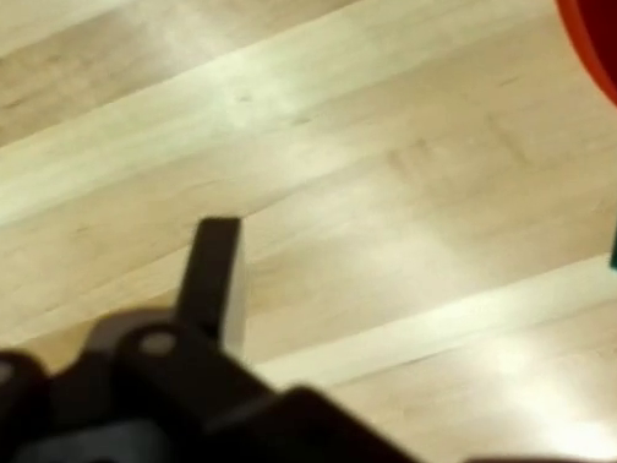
Question: How far is the spot at (185, 139) from the spot at (369, 53)?
A. 98 millimeters
B. 60 millimeters
Answer: B. 60 millimeters

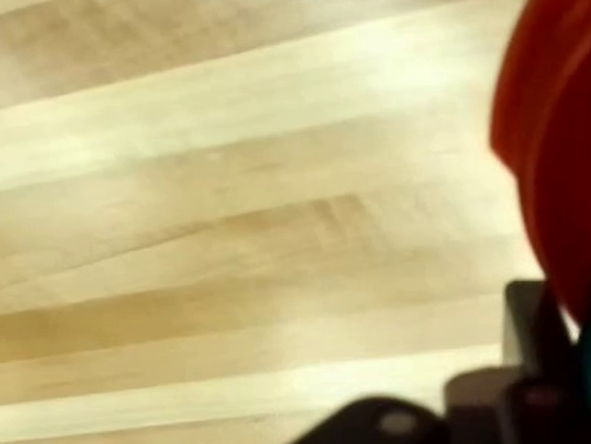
Question: How far is the spot at (230, 254) from the spot at (72, 270)?
A. 52 millimeters
B. 28 millimeters
Answer: A. 52 millimeters

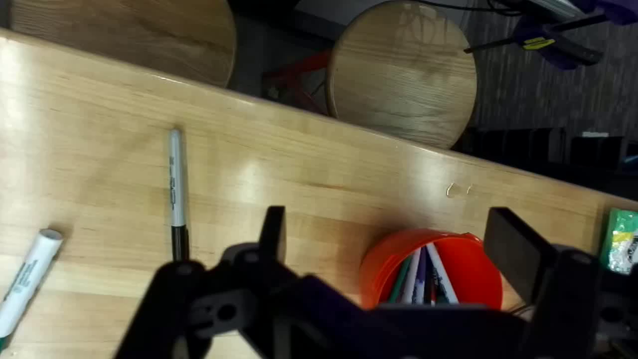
Question: How far is the white marker @ (27, 280) from the grey pen @ (176, 191)?
A. 237 millimeters
B. 76 millimeters
C. 134 millimeters
Answer: C. 134 millimeters

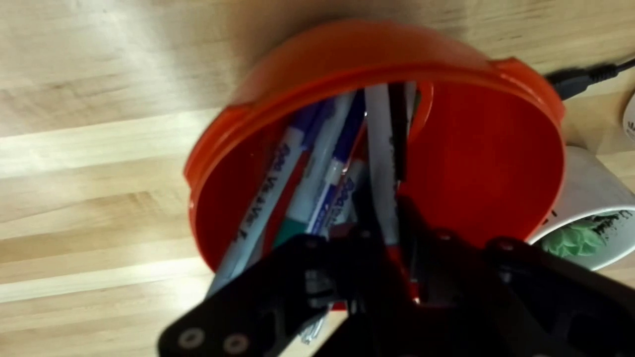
Question: How far is the white marker @ (380, 148) from the spot at (34, 262)?
A. 266 millimeters
B. 123 millimeters
Answer: A. 266 millimeters

